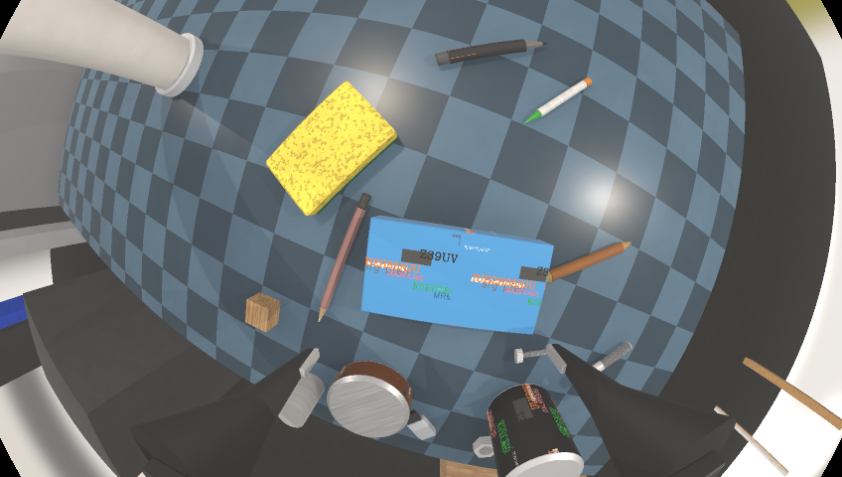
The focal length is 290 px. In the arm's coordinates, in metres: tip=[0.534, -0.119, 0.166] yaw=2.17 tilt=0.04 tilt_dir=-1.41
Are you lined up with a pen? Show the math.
Pen: pixel (586, 261)
Going straight down, the gripper lands at: (437, 279)
Error right in the image ≈ 0.139 m
Error up in the image ≈ 0.005 m
Image right, in the arm's axes = (cos(yaw), sin(yaw)) = (cos(2.17), sin(2.17)) = (-0.564, 0.826)
Image up, in the arm's axes = (-sin(yaw), cos(yaw)) = (-0.826, -0.564)
Move = error right * image right + error up * image up = 0.139 * (-0.564, 0.826) + 0.005 * (-0.826, -0.564) = (-0.083, 0.112) m
Target = tip + move = (0.534, -0.119) + (-0.083, 0.112) = (0.451, -0.007) m
Distance to move = sqrt((-0.083)^2 + 0.112^2) = 0.139 m
Lined up (within 0.02 m)? 0.139 >= 0.02, so no
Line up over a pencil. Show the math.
Pencil: pixel (344, 252)
Going straight down, the gripper lands at: (437, 279)
Error right in the image ≈ -0.084 m
Error up in the image ≈ 0.016 m
Image right, in the arm's axes = (cos(yaw), sin(yaw)) = (cos(2.17), sin(2.17)) = (-0.564, 0.826)
Image up, in the arm's axes = (-sin(yaw), cos(yaw)) = (-0.826, -0.564)
Move = error right * image right + error up * image up = -0.084 * (-0.564, 0.826) + 0.016 * (-0.826, -0.564) = (0.034, -0.078) m
Target = tip + move = (0.534, -0.119) + (0.034, -0.078) = (0.568, -0.197) m
Distance to move = sqrt(0.034^2 + (-0.078)^2) = 0.085 m
Lined up before the move (within 0.02 m)? 0.085 >= 0.02, so no
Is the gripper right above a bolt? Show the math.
Bolt: pixel (521, 354)
Going straight down, the gripper lands at: (437, 279)
Error right in the image ≈ 0.081 m
Error up in the image ≈ -0.084 m
Image right, in the arm's axes = (cos(yaw), sin(yaw)) = (cos(2.17), sin(2.17)) = (-0.564, 0.826)
Image up, in the arm's axes = (-sin(yaw), cos(yaw)) = (-0.826, -0.564)
Move = error right * image right + error up * image up = 0.081 * (-0.564, 0.826) + (-0.084) * (-0.826, -0.564) = (0.024, 0.114) m
Target = tip + move = (0.534, -0.119) + (0.024, 0.114) = (0.558, -0.005) m
Distance to move = sqrt(0.024^2 + 0.114^2) = 0.116 m
Lined up (within 0.02 m)? 0.116 >= 0.02, so no
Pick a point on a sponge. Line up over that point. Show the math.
Sponge: pixel (330, 149)
Going straight down, the gripper lands at: (437, 279)
Error right in the image ≈ -0.087 m
Error up in the image ≈ 0.107 m
Image right, in the arm's axes = (cos(yaw), sin(yaw)) = (cos(2.17), sin(2.17)) = (-0.564, 0.826)
Image up, in the arm's axes = (-sin(yaw), cos(yaw)) = (-0.826, -0.564)
Move = error right * image right + error up * image up = -0.087 * (-0.564, 0.826) + 0.107 * (-0.826, -0.564) = (-0.039, -0.132) m
Target = tip + move = (0.534, -0.119) + (-0.039, -0.132) = (0.495, -0.251) m
Distance to move = sqrt((-0.039)^2 + (-0.132)^2) = 0.138 m
Lined up before the move (within 0.02 m)? 0.138 >= 0.02, so no
